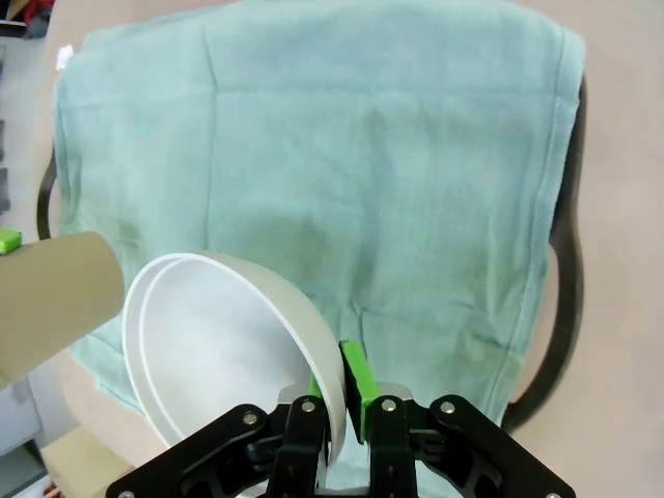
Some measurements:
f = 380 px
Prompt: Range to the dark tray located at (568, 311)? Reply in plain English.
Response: It's roughly 5.5 inches from the lens.

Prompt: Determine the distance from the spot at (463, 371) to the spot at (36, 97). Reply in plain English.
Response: About 20.0 inches apart.

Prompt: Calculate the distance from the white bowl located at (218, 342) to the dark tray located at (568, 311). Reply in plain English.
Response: approx 6.3 inches

